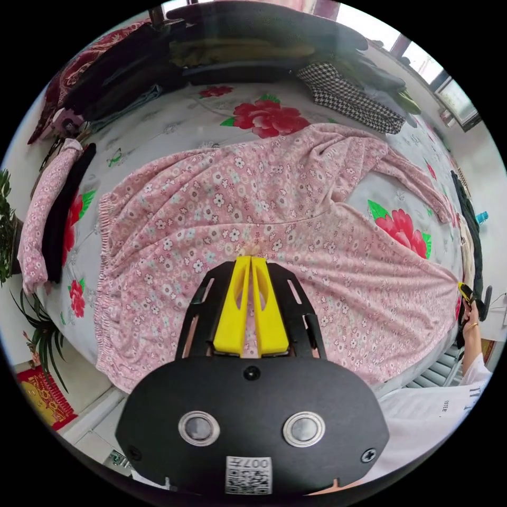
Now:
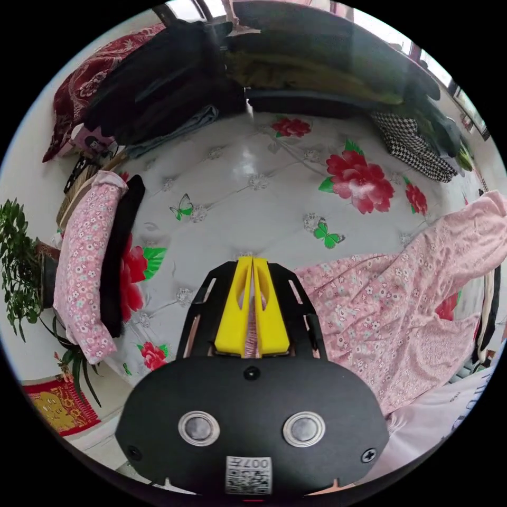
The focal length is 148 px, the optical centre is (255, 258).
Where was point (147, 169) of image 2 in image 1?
[101, 138]
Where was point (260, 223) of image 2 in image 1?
[161, 155]
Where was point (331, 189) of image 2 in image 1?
[232, 124]
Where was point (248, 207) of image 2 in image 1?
[157, 146]
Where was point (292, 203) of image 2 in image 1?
[191, 137]
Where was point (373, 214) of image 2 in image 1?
[276, 139]
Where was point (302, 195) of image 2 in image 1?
[202, 130]
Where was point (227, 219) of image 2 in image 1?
[140, 157]
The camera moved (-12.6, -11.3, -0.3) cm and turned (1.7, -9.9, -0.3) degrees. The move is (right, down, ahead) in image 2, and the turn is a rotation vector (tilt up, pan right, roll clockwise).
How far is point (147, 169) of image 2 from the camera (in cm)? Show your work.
Match in image 1: (101, 138)
Lens distortion: too large to triangulate
Depth by eye ≈ 25.7 cm
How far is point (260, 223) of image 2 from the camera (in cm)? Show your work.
Match in image 1: (161, 155)
Lens distortion: too large to triangulate
Depth by eye ≈ 21.2 cm
